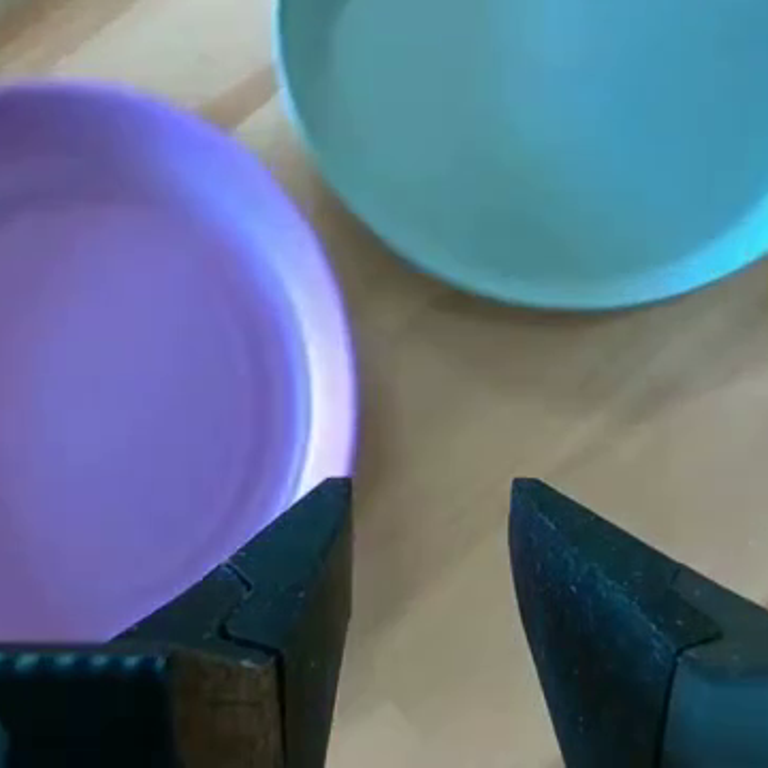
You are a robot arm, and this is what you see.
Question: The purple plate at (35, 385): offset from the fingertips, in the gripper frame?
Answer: Left by 4.9 in, down by 0.8 in and forward by 4.6 in.

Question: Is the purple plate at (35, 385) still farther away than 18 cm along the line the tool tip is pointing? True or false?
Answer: False.

